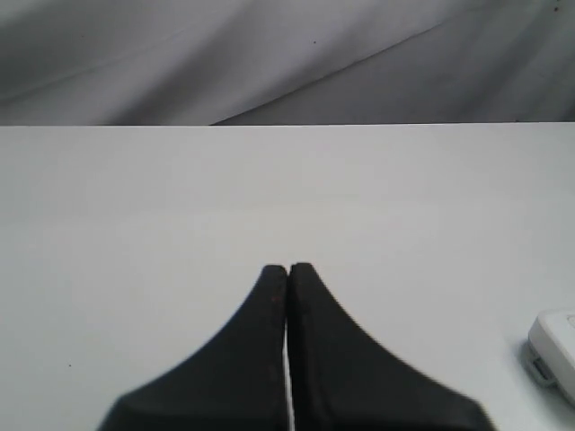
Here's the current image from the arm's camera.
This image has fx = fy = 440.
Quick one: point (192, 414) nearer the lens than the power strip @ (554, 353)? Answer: Yes.
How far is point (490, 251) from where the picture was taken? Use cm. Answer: 42.6
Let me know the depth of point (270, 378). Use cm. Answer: 6.4
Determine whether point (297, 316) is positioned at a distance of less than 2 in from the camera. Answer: No.
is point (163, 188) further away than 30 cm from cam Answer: Yes.
